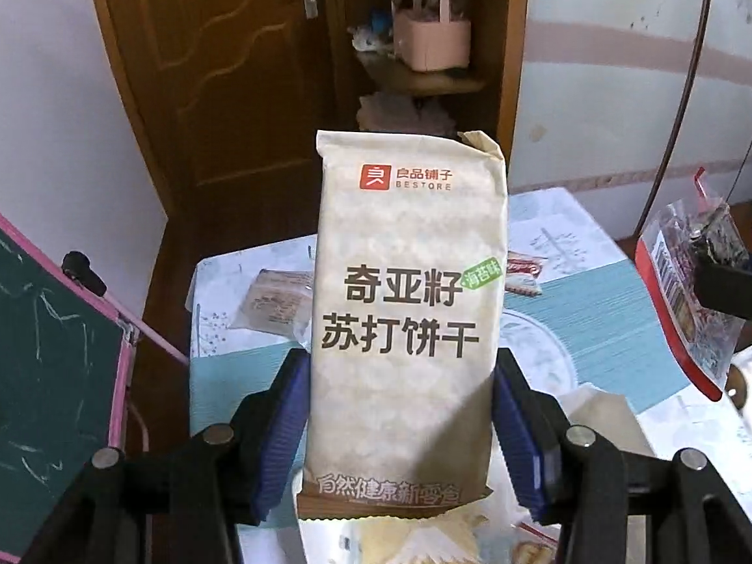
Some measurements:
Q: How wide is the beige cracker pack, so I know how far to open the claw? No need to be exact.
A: 56mm.
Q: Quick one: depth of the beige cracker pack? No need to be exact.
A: 121mm.
